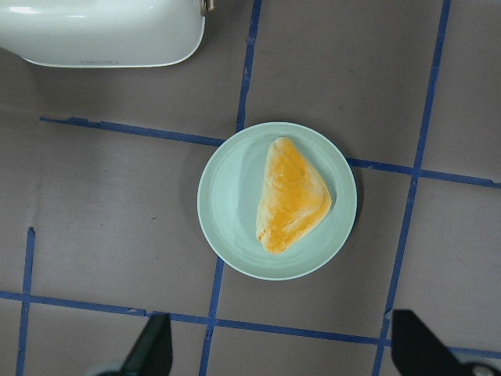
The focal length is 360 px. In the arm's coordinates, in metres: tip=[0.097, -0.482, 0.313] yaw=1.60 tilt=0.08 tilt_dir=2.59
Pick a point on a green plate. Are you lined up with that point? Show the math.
Green plate: at (230, 186)
Spot straight below the gripper: (252, 221)
Offset right in the picture ≈ -0.028 m
Offset up in the picture ≈ 0.047 m
Picture right, in the arm's axes = (cos(yaw), sin(yaw)) = (cos(1.60), sin(1.60)) = (-0.029, 1.000)
Picture up, in the arm's axes = (-sin(yaw), cos(yaw)) = (-1.000, -0.029)
Move = offset right × picture right + offset up × picture up = -0.028 × (-0.029, 1.000) + 0.047 × (-1.000, -0.029) = (-0.046, -0.029) m
New position = tip + move = (0.097, -0.482) + (-0.046, -0.029) = (0.051, -0.511) m
Distance to move = √((-0.046)² + (-0.029)²) = 0.054 m
Lined up (within 0.02 m)? 0.054 ≥ 0.02, so no
